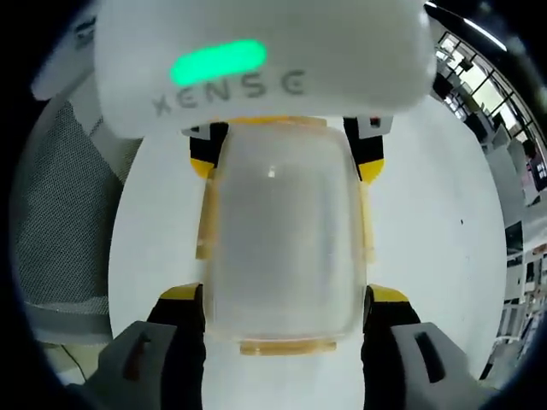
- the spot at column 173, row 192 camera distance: 18 cm
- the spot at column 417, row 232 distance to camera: 21 cm
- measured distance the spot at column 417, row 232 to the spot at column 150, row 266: 35 cm
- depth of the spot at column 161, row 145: 20 cm
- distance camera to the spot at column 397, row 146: 25 cm
